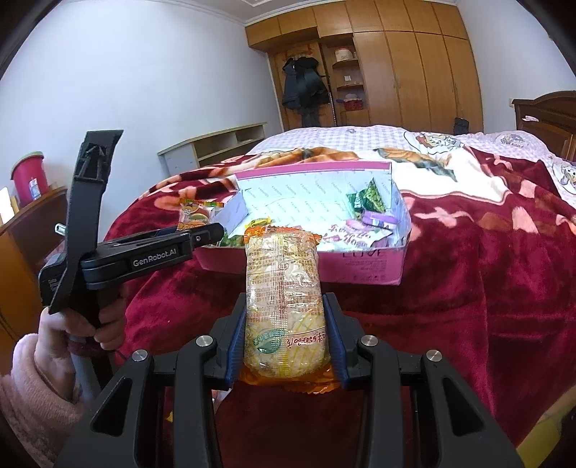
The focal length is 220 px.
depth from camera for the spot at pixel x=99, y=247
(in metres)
0.1 m or so.

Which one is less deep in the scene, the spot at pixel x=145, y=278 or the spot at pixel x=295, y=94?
It looks like the spot at pixel x=145, y=278 is nearer.

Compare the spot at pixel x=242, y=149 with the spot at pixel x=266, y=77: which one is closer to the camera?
The spot at pixel x=242, y=149.

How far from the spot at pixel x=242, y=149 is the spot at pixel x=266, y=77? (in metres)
About 1.8 m.

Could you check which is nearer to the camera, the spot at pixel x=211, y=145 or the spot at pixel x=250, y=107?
That would be the spot at pixel x=211, y=145.

